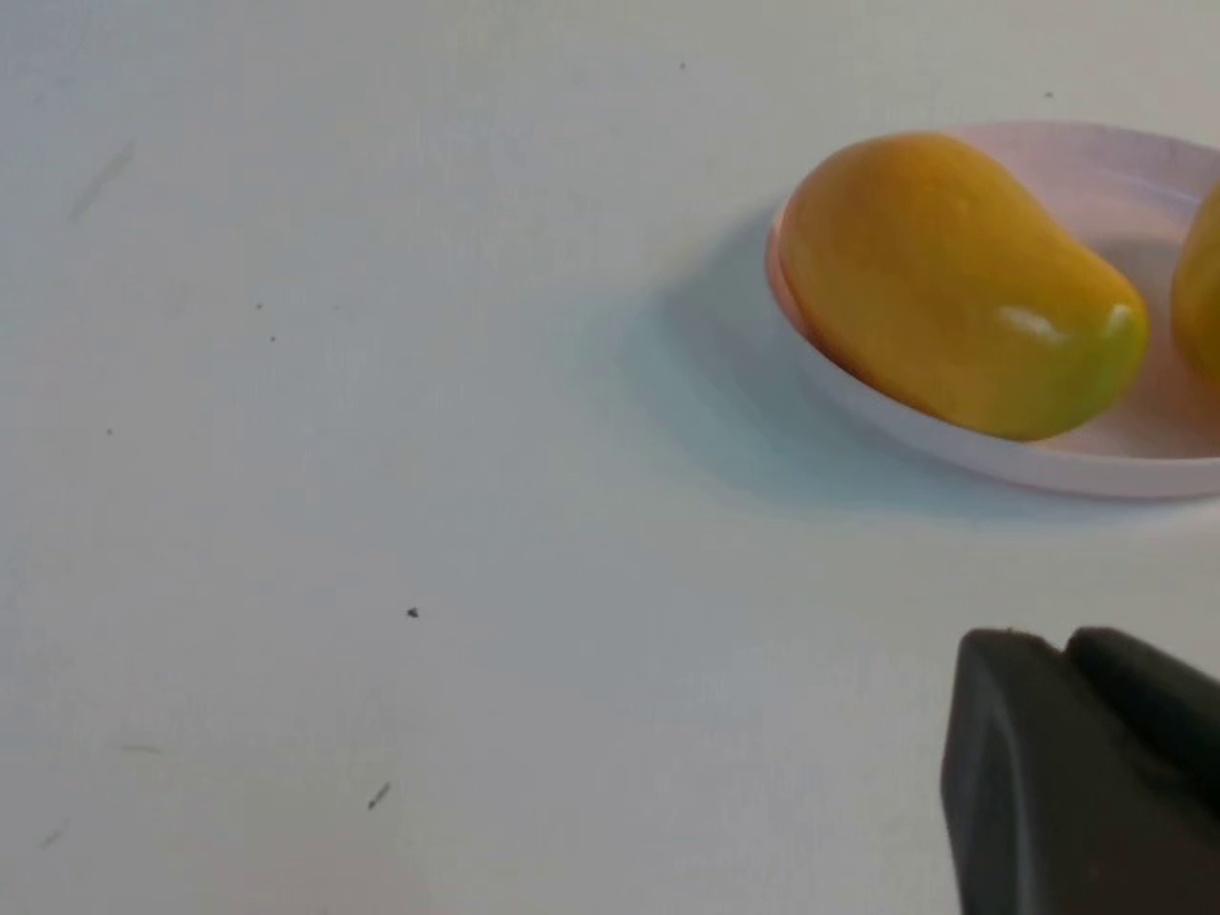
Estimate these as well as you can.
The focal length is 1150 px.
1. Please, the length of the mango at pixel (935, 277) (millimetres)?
103mm
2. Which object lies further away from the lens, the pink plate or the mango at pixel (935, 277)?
the pink plate
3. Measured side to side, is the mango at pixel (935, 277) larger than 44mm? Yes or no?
yes
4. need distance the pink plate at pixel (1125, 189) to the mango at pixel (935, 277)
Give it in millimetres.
161mm
